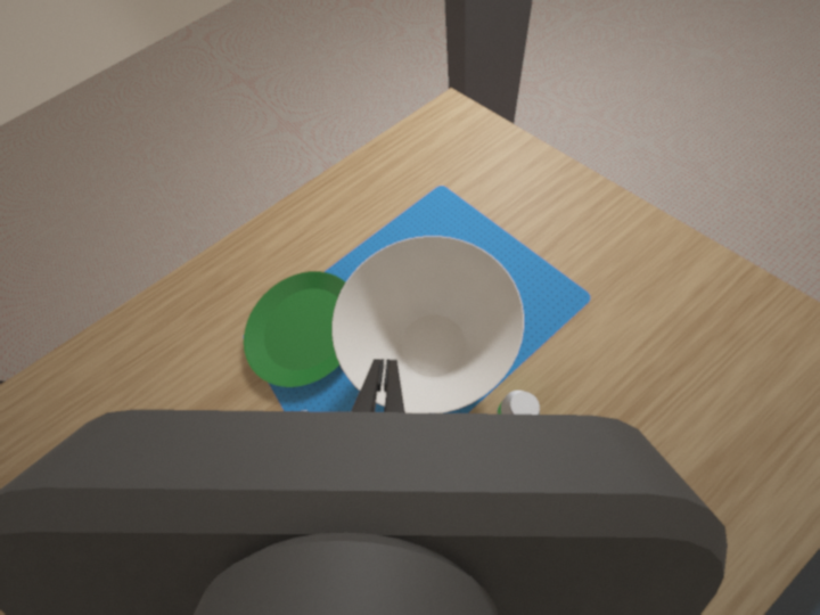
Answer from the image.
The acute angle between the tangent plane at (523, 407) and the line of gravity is 90 deg.
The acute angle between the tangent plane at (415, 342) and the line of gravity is 90 deg.
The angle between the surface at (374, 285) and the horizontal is 63 deg.
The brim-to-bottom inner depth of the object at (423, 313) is 12.2 cm.
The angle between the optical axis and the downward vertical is 26 deg.
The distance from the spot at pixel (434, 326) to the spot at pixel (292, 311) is 25.9 cm.
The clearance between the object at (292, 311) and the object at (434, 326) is 5.3 cm.
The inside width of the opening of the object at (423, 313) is 23.1 cm.
